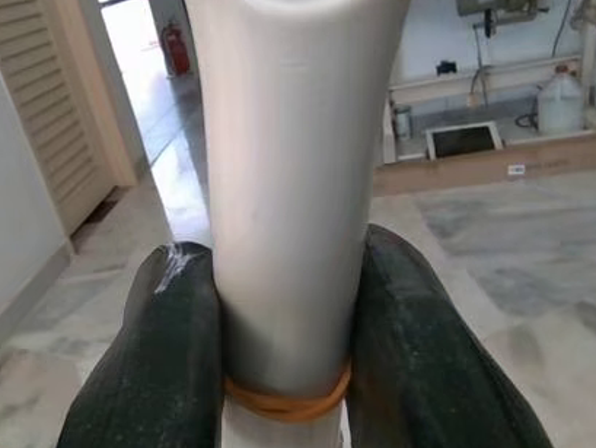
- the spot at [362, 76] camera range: 66 mm
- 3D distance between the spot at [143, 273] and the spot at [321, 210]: 33 mm
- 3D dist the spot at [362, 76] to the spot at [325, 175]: 12 mm
